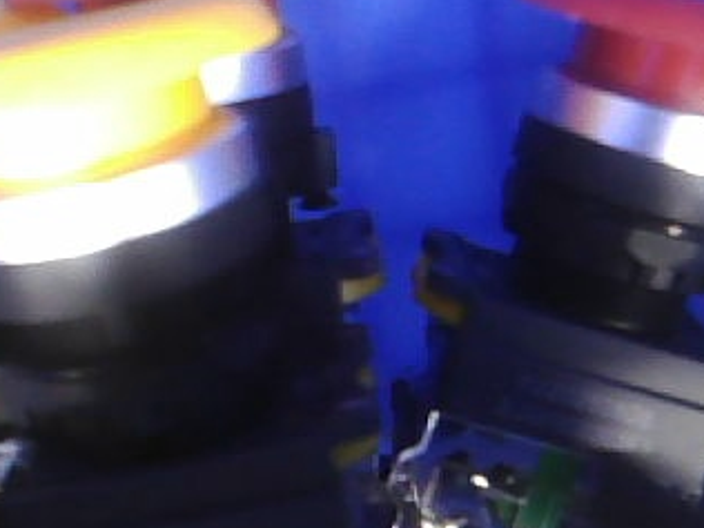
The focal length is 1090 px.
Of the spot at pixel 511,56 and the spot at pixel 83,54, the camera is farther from the spot at pixel 511,56.
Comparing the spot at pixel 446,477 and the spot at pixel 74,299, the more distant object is the spot at pixel 446,477.
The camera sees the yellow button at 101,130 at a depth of 0.09m.
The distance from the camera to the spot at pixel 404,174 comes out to 0.16m.
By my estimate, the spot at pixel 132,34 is 0.09m from the camera.
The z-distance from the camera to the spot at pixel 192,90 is 0.10m.
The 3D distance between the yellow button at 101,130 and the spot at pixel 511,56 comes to 0.08m.
